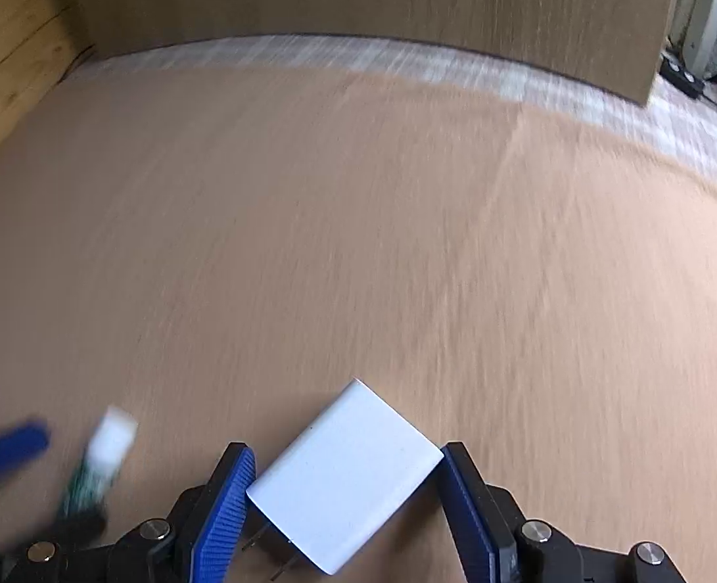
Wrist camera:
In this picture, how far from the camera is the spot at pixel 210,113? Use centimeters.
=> 23.4 cm
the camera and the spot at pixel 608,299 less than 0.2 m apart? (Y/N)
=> Y
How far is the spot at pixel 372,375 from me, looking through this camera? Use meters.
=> 0.136 m
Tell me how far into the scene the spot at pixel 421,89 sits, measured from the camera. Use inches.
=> 8.2 in
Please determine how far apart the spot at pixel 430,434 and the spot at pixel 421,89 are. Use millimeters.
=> 183 mm
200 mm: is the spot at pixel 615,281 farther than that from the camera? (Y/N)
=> N
